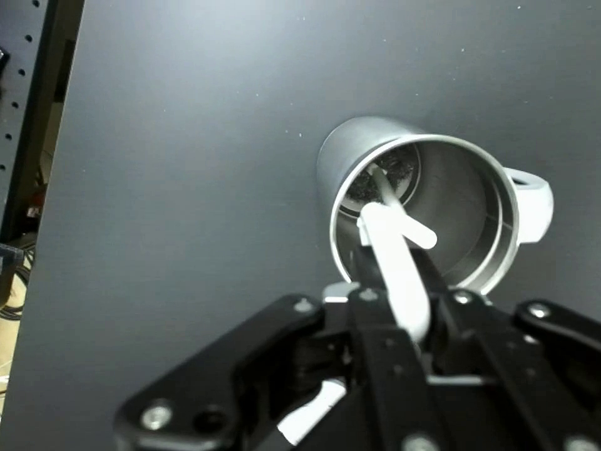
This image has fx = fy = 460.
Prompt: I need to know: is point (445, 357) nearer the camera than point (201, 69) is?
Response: Yes.

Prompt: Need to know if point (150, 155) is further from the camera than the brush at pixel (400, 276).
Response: Yes.

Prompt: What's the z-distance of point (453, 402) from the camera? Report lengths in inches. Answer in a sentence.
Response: That's 3.5 inches.

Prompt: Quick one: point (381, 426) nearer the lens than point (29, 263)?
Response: Yes.

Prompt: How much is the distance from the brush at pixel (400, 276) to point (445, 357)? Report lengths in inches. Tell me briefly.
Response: Just about 1.1 inches.

